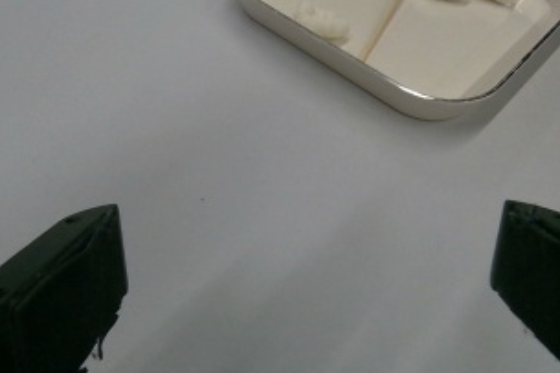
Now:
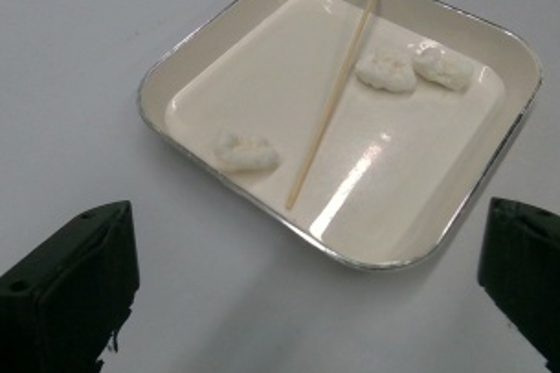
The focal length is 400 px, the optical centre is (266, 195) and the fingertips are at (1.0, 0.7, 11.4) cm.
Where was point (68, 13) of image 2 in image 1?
out of view
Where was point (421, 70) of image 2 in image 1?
out of view
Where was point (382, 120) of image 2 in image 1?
[440, 20]
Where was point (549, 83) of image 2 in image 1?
out of view
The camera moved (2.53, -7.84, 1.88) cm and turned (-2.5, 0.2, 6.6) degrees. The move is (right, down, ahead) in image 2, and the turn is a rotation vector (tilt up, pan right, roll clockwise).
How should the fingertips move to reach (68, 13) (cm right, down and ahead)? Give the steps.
Same point in image 1: out of view, so can't triangulate
Estimated depth ≈ 24.2 cm
Right of the camera ≈ -12.1 cm
Down from the camera ≈ -11.1 cm
From the fingertips = (right, down, depth) − fingertips = (-12.1, -11.1, 24.2) − (1.0, 0.7, 11.4) = (-13.1, -11.8, 12.8) cm
Between the fingers? no
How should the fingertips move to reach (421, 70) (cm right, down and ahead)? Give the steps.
Same point in image 1: out of view, so can't triangulate
Estimated depth ≈ 19.6 cm
Right of the camera = (x − centre x) × depth ÷ focal length = (421 − 266) × 19.6 ÷ 400 = 7.6 cm
Down from the camera = (y − centre y) × depth ÷ focal length = (70 − 195) × 19.6 ÷ 400 = -6.1 cm
From the fingertips = (right, down, depth) − fingertips = (7.6, -6.1, 19.6) − (1.0, 0.7, 11.4) = (6.6, -6.8, 8.2) cm
Between the fingers? no
